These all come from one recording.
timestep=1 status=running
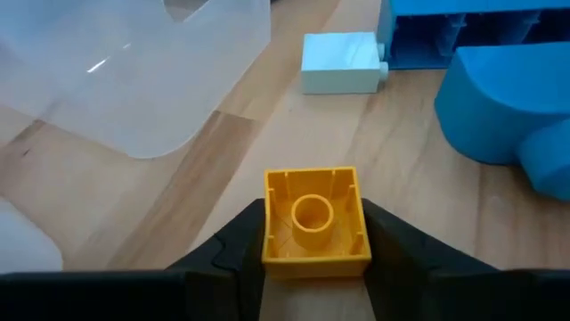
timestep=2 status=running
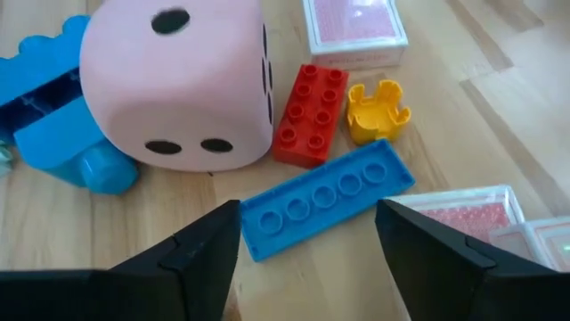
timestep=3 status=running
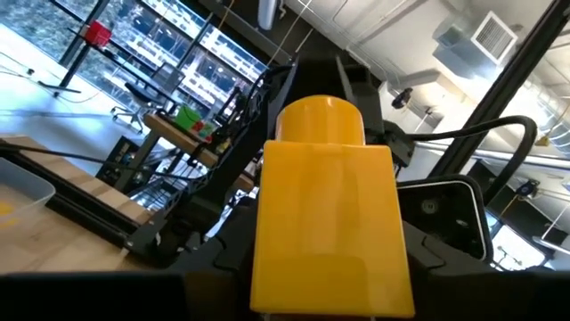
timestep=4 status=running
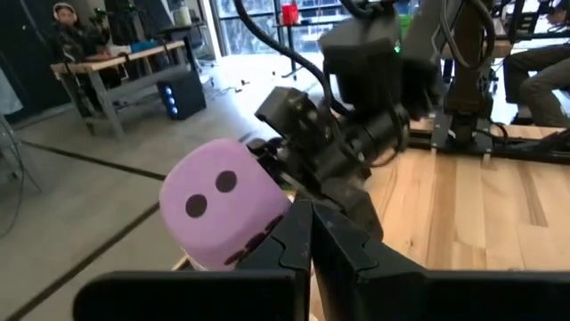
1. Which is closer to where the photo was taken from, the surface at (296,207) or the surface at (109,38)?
surface at (296,207)
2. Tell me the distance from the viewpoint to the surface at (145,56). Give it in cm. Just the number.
356.2
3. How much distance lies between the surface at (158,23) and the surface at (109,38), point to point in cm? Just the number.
92.4
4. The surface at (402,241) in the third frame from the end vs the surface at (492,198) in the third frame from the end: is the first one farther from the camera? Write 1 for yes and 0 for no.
0
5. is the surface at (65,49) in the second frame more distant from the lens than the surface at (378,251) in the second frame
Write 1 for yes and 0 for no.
1
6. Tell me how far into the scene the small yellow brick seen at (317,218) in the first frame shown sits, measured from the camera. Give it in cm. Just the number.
10.1
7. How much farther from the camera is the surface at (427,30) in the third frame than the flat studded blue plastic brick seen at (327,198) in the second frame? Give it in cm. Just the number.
299.1
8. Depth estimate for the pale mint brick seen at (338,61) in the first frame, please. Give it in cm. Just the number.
14.5
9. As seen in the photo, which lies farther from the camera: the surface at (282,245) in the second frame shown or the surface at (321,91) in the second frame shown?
surface at (321,91) in the second frame shown
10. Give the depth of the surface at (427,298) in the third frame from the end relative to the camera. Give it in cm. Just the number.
7.6
